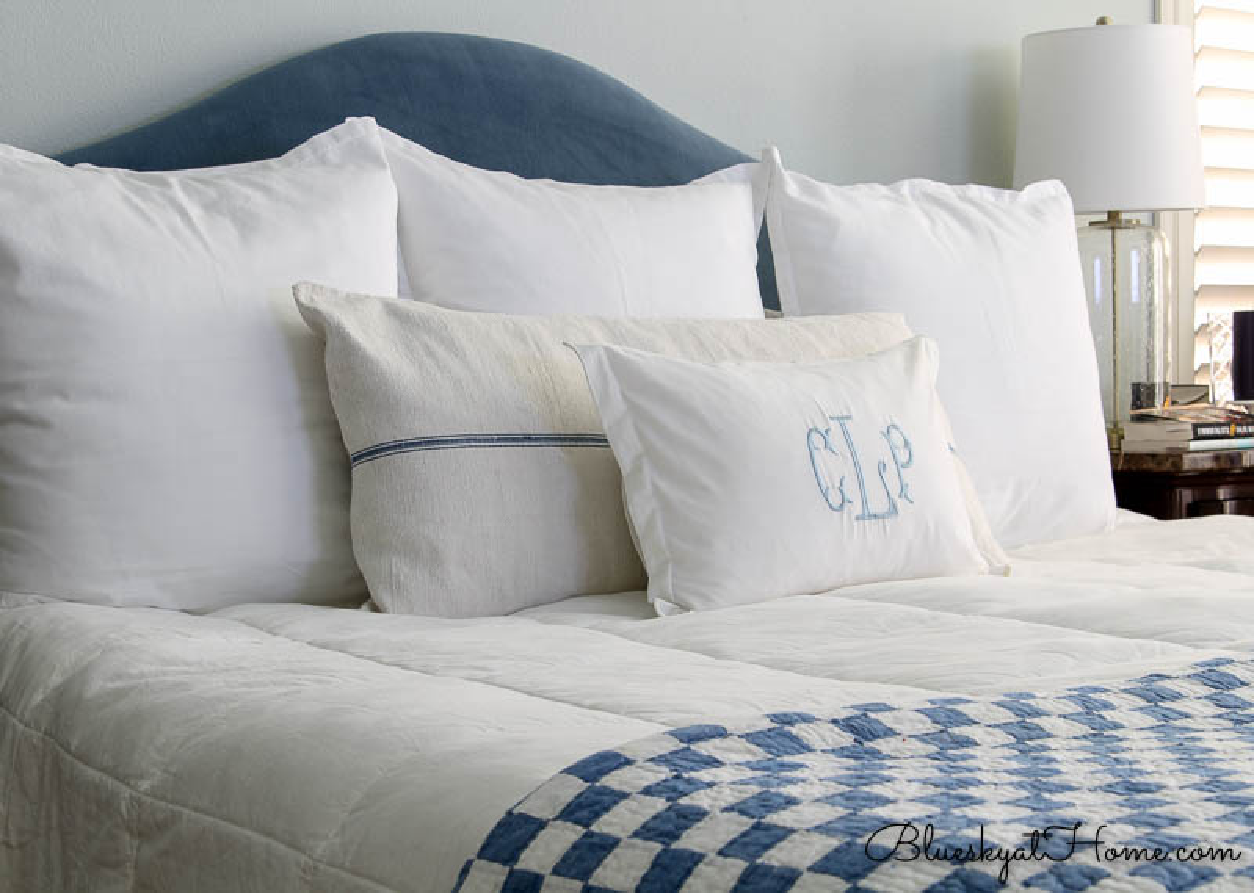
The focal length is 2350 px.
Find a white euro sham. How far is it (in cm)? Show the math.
Location: (975, 326)
Edge pixels: (771, 151), (1113, 520)
Apparent span = √((1113 − 771)² + (520 − 151)²) = 503 px
True span ≈ 85.4 cm
Distance from the camera = focal length × true span ÷ apparent span = 2350 × 85.4 ÷ 503 = 399.0 cm
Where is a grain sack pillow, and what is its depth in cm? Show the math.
Location: (507, 441)
Edge pixels: (356, 483), (906, 332)
Apparent span = √((906 − 356)² + (483 − 332)²) = 570 px
True span ≈ 79.7 cm
Distance from the camera = focal length × true span ÷ apparent span = 2350 × 79.7 ÷ 570 = 328.6 cm
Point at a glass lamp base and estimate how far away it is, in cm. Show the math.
Location: (1127, 314)
Edge pixels: (1113, 444), (1121, 215)
Apparent span = √((1121 − 1113)² + (444 − 215)²) = 229 px
True span ≈ 46.9 cm
Distance from the camera = focal length × true span ÷ apparent span = 2350 × 46.9 ÷ 229 = 481.3 cm
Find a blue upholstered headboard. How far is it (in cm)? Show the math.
Location: (436, 115)
Edge pixels: (66, 152), (743, 159)
Apparent span = √((743 − 66)² + (159 − 152)²) = 677 px
True span ≈ 114.1 cm
Distance from the camera = focal length × true span ÷ apparent span = 2350 × 114.1 ÷ 677 = 396.1 cm
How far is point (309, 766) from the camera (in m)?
2.590
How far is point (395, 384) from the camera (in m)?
3.260
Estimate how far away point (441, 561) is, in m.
3.225
